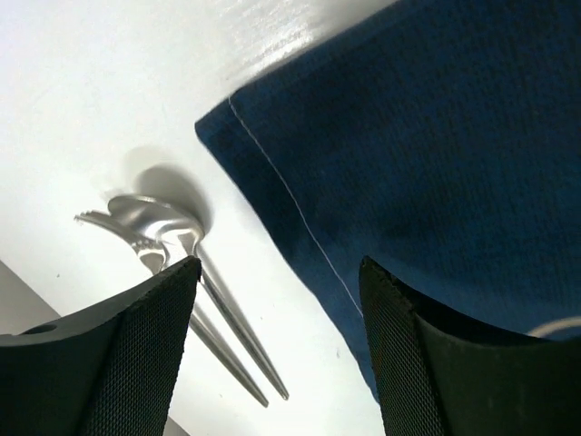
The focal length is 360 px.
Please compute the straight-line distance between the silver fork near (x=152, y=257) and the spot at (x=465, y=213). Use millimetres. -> I get 184 mm.
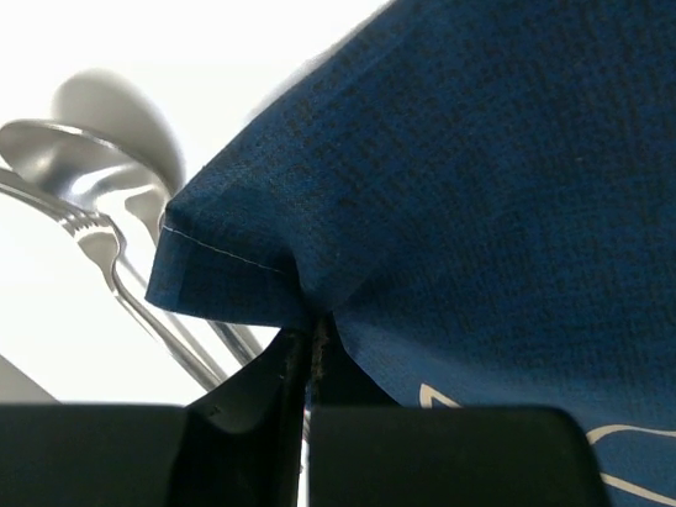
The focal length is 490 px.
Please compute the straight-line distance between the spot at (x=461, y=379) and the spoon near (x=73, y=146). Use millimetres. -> I get 134 mm.
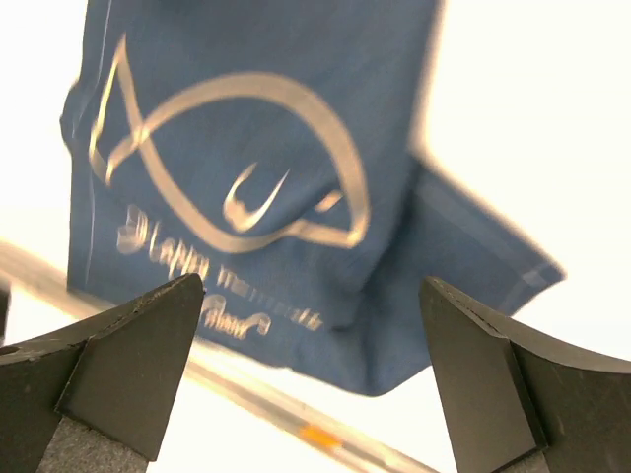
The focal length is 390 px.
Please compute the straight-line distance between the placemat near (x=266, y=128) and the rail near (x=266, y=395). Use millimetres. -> I get 237 mm.
